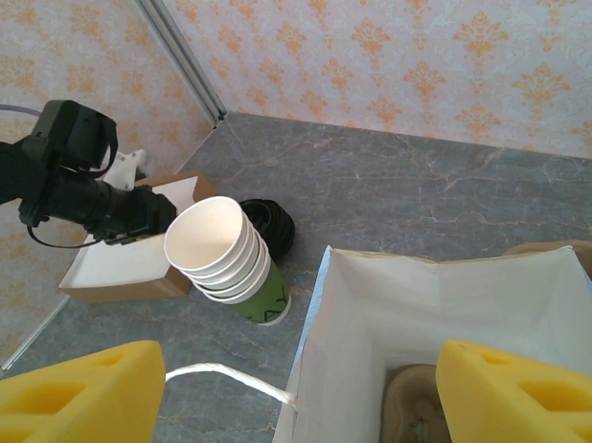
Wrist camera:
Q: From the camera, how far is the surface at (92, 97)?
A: 668 mm
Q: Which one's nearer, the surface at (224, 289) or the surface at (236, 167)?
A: the surface at (224, 289)
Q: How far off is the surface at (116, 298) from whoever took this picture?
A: 592 mm
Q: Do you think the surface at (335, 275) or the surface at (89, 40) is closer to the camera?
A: the surface at (335, 275)
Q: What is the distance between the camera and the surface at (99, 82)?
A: 670 mm
